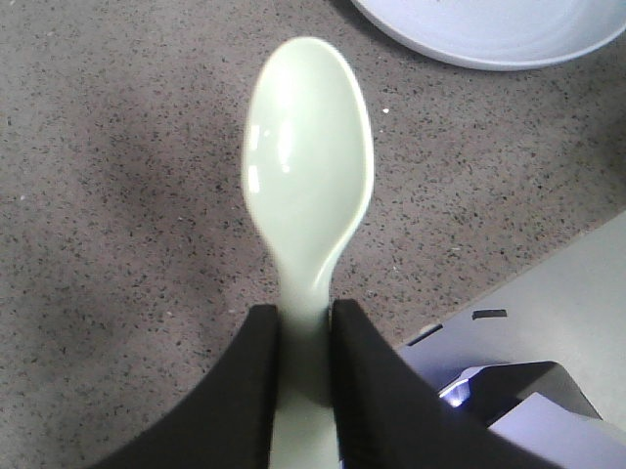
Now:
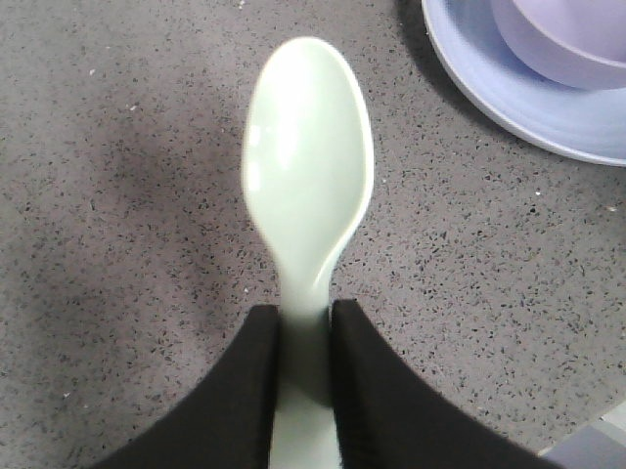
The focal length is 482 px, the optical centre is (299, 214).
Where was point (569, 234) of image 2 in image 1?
[459, 138]
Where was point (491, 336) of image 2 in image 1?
[381, 228]
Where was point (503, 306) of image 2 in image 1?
[393, 202]
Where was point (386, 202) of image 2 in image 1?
hidden
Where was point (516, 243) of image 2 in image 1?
[409, 147]
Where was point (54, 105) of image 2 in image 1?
out of view
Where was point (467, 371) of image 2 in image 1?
[357, 259]
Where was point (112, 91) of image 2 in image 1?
[32, 20]
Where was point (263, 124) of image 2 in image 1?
moved
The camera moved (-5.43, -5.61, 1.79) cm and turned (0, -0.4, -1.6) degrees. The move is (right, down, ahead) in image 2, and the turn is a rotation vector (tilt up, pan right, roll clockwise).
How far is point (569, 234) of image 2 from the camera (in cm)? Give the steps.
Same point in image 1: (459, 138)
Lens distortion: small
With the camera's turn undone = (459, 138) rotated by (0, 0.4, 1.6) degrees = (465, 142)
Parallax in x = 465 - 569 = -104 px
Pixels from centre = 465 - 299 = 166 px
Depth = (focal length × move right - pixels from centre × move ahead) / parallax = (482 × (-5.43) - 166 × 1.79) / (-104) = (-2617.26 - 297.14) / (-104) = -2914.4 / (-104) = 28.0 cm
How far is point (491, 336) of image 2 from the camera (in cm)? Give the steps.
Same point in image 1: (381, 228)
Lens distortion: small
With the camera's turn undone = (381, 228) rotated by (0, 0.4, 1.6) degrees = (384, 230)
Parallax in x = 384 - 491 = -107 px
Pixels from centre = 384 - 299 = 85 px
Depth = (focal length × move right - pixels from centre × move ahead) / parallax = (482 × (-5.43) - 85 × 1.79) / (-107) = (-2617.26 - 152.15) / (-107) = -2769.41 / (-107) = 25.9 cm
